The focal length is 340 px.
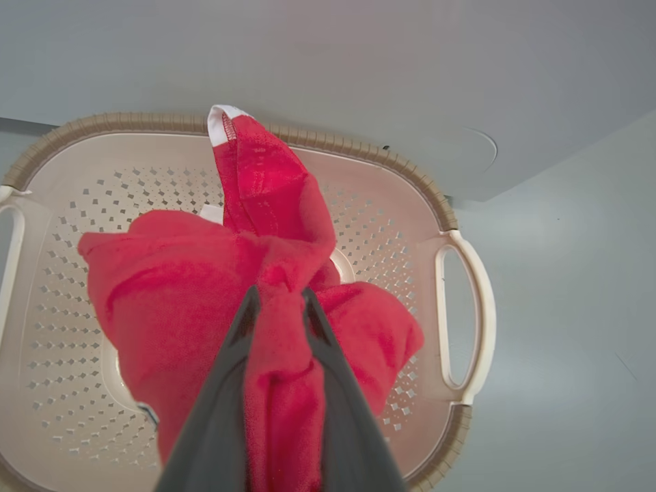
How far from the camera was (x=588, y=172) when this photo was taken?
0.510m

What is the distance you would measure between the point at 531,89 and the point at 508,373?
0.284 metres

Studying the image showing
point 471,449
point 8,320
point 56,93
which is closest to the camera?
point 8,320

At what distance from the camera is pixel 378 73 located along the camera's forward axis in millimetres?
227

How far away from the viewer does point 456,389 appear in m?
0.193

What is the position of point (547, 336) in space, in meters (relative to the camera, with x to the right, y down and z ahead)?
(0.248, 0.103, 0.410)

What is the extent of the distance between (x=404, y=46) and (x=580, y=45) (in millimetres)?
100

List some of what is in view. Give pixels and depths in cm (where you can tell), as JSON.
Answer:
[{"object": "round filter cover", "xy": [478, 147], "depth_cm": 31.8}, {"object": "red clothes", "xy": [178, 288]}, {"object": "basket", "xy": [55, 205], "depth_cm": 19.8}]

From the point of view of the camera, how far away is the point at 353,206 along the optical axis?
0.270m

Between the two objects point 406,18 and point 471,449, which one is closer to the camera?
point 406,18

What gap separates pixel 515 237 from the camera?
434 millimetres

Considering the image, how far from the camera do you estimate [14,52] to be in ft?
0.656

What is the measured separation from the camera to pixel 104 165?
207mm

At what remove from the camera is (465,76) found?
9.06 inches

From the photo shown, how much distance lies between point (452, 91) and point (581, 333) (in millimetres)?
351

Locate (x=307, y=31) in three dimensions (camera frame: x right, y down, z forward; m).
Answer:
(-0.011, -0.126, 0.193)

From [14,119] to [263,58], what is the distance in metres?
0.266
